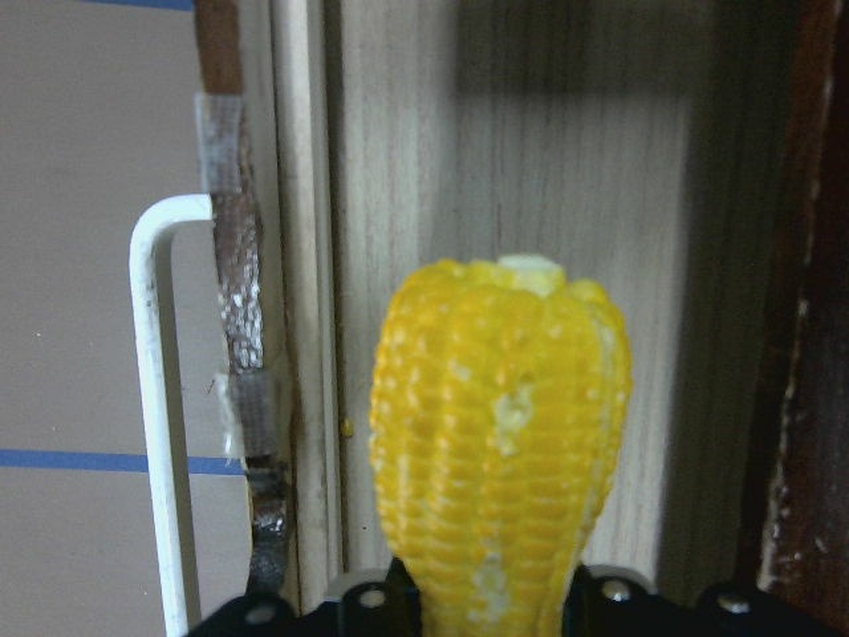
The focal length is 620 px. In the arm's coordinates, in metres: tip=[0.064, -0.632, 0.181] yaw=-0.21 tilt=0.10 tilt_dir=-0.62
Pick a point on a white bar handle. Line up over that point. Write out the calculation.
White bar handle: pixel (154, 231)
Spot straight below the gripper: (475, 541)
Error right in the image ≈ -0.085 m
Error up in the image ≈ 0.081 m
Image right, in the arm's axes = (cos(yaw), sin(yaw)) = (cos(-0.21), sin(-0.21)) = (0.978, -0.208)
Image up, in the arm's axes = (-sin(yaw), cos(yaw)) = (0.208, 0.978)
Move = error right * image right + error up * image up = -0.085 * (0.978, -0.208) + 0.081 * (0.208, 0.978) = (-0.066, 0.097) m
Goal = tip + move = (0.064, -0.632) + (-0.066, 0.097) = (-0.002, -0.535) m
Distance to move = sqrt((-0.066)^2 + 0.097^2) = 0.117 m
Lined up before moving (within 0.02 m)? 0.117 >= 0.02, so no
